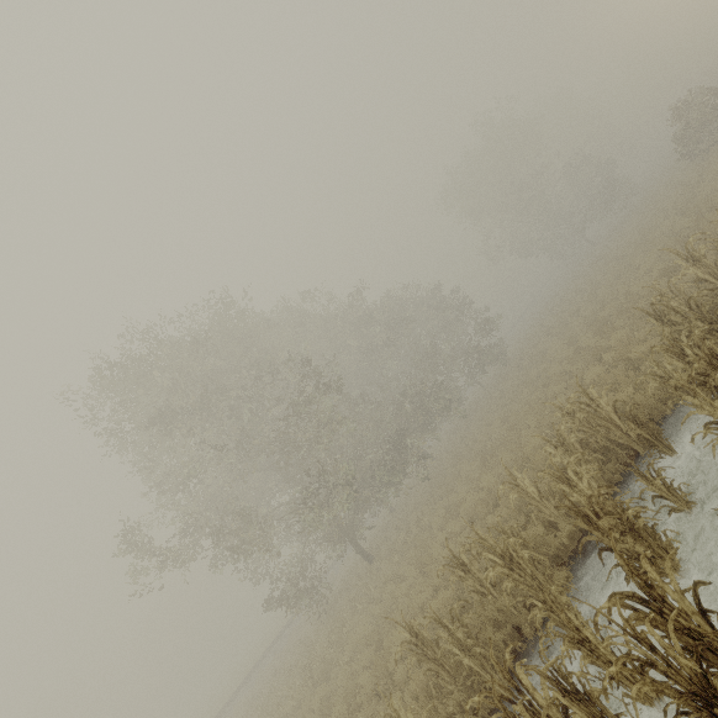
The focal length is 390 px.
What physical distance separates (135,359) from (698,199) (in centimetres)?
2621

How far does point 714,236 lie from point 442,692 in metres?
14.2

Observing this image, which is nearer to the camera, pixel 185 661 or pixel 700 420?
pixel 700 420

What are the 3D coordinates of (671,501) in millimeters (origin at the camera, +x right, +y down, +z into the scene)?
(4660, 2129, 5840)

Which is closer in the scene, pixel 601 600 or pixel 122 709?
pixel 601 600

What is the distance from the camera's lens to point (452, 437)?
96.7 feet

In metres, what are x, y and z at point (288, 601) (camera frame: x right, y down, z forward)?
(-3.64, 12.47, 20.13)

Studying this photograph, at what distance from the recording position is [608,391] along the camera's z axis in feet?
34.0

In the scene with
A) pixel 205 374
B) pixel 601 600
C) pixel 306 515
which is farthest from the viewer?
pixel 205 374

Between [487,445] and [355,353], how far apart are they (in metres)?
12.9

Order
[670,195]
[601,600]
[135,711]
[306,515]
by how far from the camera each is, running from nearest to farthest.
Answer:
1. [601,600]
2. [306,515]
3. [670,195]
4. [135,711]

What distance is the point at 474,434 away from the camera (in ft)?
74.9

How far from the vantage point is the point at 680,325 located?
775 cm

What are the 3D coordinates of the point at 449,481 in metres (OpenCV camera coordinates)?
(4.35, 5.90, 18.83)

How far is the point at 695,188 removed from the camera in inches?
778

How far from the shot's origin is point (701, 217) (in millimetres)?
14383

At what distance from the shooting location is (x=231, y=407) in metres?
18.8

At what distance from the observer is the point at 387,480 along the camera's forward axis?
2041 cm

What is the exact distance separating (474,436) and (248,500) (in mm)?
13348

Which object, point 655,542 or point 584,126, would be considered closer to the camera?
point 655,542
